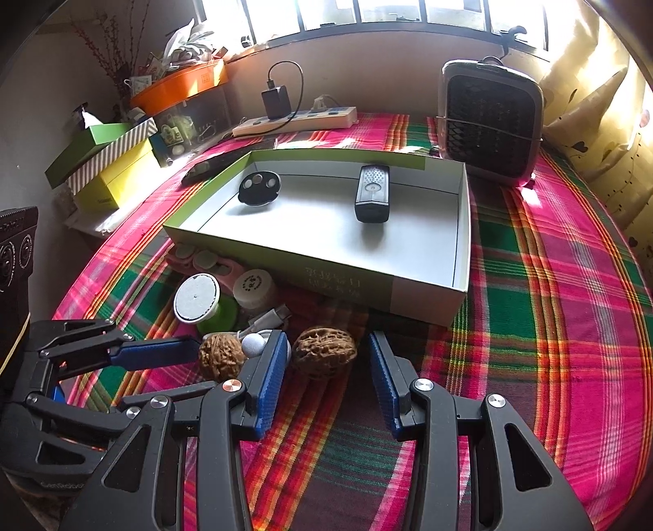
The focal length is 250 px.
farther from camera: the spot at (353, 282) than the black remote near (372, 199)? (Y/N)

N

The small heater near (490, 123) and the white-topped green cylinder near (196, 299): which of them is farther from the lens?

Looking at the small heater near (490, 123) and the white-topped green cylinder near (196, 299), the one further back is the small heater.

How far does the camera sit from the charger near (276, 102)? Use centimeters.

Relative to the camera, the charger near (276, 102) sits at a depth of 40.0 cm.

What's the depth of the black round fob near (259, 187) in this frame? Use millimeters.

The distance from the camera to the black round fob near (259, 187) is 239 mm.

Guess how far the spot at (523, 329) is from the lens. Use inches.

From the viewpoint of this photo, the spot at (523, 329) is 4.7 in away.

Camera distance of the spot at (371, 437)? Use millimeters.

Measured from the camera, the spot at (371, 437) is 102 mm away.

